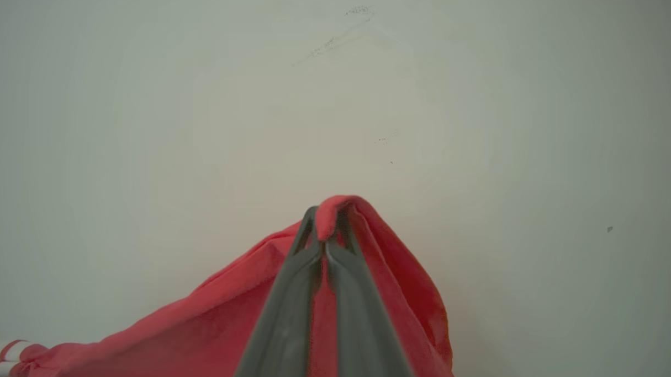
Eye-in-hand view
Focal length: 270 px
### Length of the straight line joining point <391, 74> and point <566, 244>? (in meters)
It comes to 0.249 m.

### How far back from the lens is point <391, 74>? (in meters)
Looks like 0.302 m.

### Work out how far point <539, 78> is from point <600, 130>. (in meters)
That's roughly 0.071 m.

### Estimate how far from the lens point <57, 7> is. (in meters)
I'd say 0.375 m.

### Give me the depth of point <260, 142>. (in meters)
Approximately 0.300 m.

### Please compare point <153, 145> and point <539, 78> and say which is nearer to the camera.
Point <539, 78> is the nearer one.

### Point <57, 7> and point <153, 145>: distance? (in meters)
Around 0.271 m, point to point.

